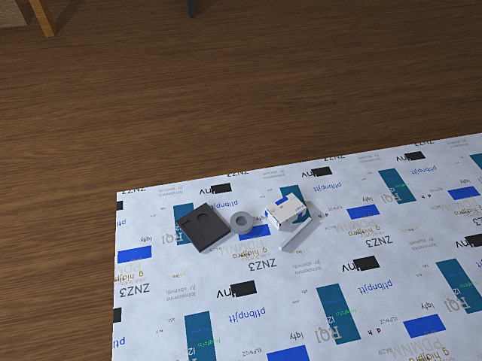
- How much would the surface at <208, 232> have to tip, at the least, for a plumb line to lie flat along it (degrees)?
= 90
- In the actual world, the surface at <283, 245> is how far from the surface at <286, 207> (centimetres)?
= 10.9
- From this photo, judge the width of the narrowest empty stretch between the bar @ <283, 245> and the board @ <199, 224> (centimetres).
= 13.6
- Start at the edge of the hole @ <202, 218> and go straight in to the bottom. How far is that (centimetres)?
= 0.6
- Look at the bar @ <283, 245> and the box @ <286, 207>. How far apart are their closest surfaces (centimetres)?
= 1.9
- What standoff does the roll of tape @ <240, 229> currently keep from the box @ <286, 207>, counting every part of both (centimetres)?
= 4.1
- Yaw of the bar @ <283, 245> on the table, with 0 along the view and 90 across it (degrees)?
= 46
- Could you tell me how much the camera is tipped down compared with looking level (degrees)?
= 50
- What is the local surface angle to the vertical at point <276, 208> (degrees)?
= 90
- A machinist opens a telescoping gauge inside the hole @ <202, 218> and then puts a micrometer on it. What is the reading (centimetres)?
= 3.2
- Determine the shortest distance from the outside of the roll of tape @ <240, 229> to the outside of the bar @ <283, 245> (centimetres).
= 9.1
